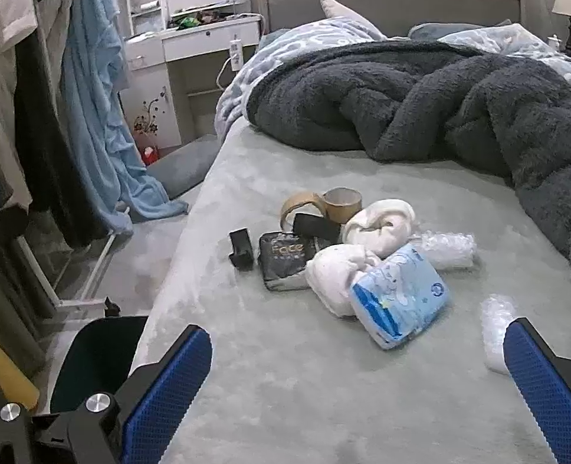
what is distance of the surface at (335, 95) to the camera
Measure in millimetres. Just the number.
504
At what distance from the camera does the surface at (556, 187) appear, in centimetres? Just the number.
30
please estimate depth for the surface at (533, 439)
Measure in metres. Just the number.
0.16
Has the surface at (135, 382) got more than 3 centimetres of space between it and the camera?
Yes.
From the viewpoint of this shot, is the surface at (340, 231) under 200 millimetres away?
No.
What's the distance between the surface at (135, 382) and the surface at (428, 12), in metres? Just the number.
2.01
